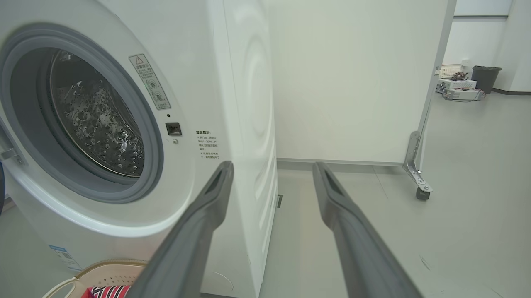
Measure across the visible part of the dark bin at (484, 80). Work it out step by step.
Actual span ≈ 26.5 cm
Edges: (483, 91), (487, 66)
Span in the image = √((487 − 483)² + (91 − 66)²) = 25 px
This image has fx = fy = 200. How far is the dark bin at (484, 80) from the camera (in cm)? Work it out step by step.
Distance = focal length × actual span / span in the image = 200 × 26.5 / 25 = 212.0 cm
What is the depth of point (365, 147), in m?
0.904
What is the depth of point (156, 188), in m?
0.378
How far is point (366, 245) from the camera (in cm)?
6.3
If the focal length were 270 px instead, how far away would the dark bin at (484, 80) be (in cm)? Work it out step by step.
Distance = focal length × actual span / span in the image = 270 × 26.5 / 25 = 286.2 cm
